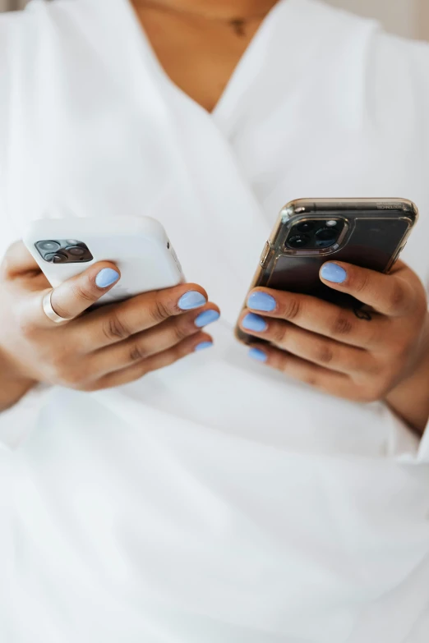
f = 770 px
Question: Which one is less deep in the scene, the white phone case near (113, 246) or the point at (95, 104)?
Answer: white phone case near (113, 246)

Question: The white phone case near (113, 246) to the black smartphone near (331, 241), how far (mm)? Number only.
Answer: 116

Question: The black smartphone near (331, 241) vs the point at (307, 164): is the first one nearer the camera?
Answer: yes

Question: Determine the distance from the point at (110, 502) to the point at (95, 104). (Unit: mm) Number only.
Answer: 266

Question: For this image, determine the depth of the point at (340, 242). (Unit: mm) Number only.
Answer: 414

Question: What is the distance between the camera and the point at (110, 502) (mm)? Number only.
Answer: 491

